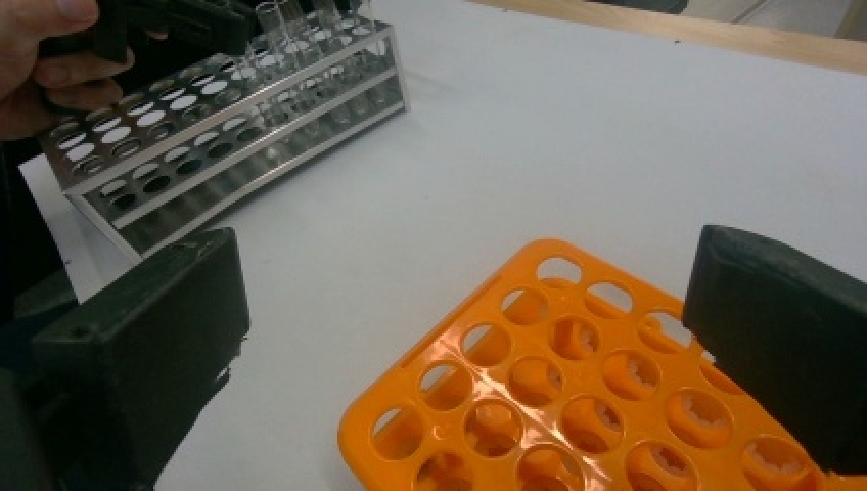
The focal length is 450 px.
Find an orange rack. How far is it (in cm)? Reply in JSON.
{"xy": [571, 389], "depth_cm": 14.9}
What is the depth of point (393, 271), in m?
0.264
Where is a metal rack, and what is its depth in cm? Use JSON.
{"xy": [215, 113], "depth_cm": 28.4}
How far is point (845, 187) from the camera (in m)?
0.252
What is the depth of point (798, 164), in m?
0.270
